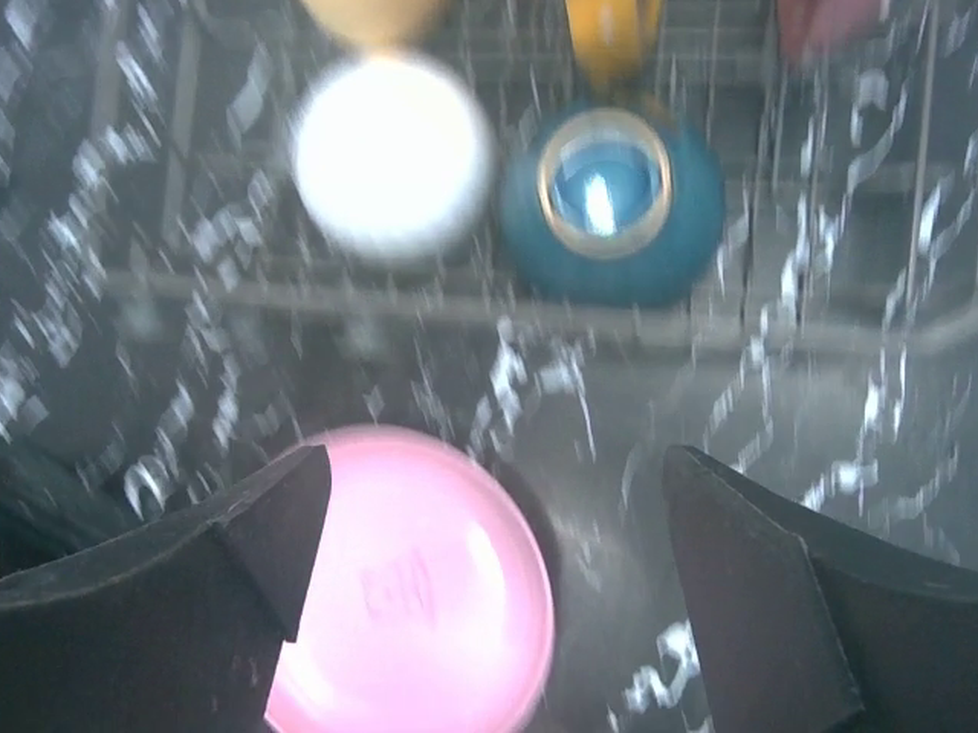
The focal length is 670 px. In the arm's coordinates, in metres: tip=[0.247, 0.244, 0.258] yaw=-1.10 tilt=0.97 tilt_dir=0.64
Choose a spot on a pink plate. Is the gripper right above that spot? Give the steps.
Pink plate: at (419, 655)
Going straight down, the gripper lands at: (592, 437)
Gap right in the picture ≈ -0.103 m
Gap up in the picture ≈ -0.128 m
Picture right, in the arm's axes = (cos(yaw), sin(yaw)) = (cos(-1.10), sin(-1.10)) = (0.454, -0.891)
Picture up, in the arm's axes = (-sin(yaw), cos(yaw)) = (0.891, 0.454)
Move = gap right * picture right + gap up * picture up = -0.103 * (0.454, -0.891) + (-0.128) * (0.891, 0.454) = (-0.161, 0.034) m
Goal = tip + move = (0.247, 0.244) + (-0.161, 0.034) = (0.086, 0.278) m
Distance to move = sqrt((-0.161)^2 + 0.034^2) = 0.165 m
Lined up (within 0.02 m)? 0.165 >= 0.02, so no
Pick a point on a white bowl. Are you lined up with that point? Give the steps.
White bowl: at (391, 141)
Going straight down, the gripper lands at: (592, 437)
Gap right in the picture ≈ -0.087 m
Gap up in the picture ≈ 0.148 m
Picture right, in the arm's axes = (cos(yaw), sin(yaw)) = (cos(-1.10), sin(-1.10)) = (0.454, -0.891)
Picture up, in the arm's axes = (-sin(yaw), cos(yaw)) = (0.891, 0.454)
Move = gap right * picture right + gap up * picture up = -0.087 * (0.454, -0.891) + 0.148 * (0.891, 0.454) = (0.092, 0.145) m
Goal = tip + move = (0.247, 0.244) + (0.092, 0.145) = (0.339, 0.389) m
Distance to move = sqrt(0.092^2 + 0.145^2) = 0.172 m
Lined up (within 0.02 m)? 0.172 >= 0.02, so no
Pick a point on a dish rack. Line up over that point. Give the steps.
Dish rack: at (882, 190)
Going straight down, the gripper lands at: (592, 437)
Gap right in the picture ≈ 0.157 m
Gap up in the picture ≈ 0.130 m
Picture right, in the arm's axes = (cos(yaw), sin(yaw)) = (cos(-1.10), sin(-1.10)) = (0.454, -0.891)
Picture up, in the arm's axes = (-sin(yaw), cos(yaw)) = (0.891, 0.454)
Move = gap right * picture right + gap up * picture up = 0.157 * (0.454, -0.891) + 0.130 * (0.891, 0.454) = (0.187, -0.081) m
Goal = tip + move = (0.247, 0.244) + (0.187, -0.081) = (0.434, 0.163) m
Distance to move = sqrt(0.187^2 + (-0.081)^2) = 0.204 m
Already lined up (within 0.02 m)? 0.204 >= 0.02, so no
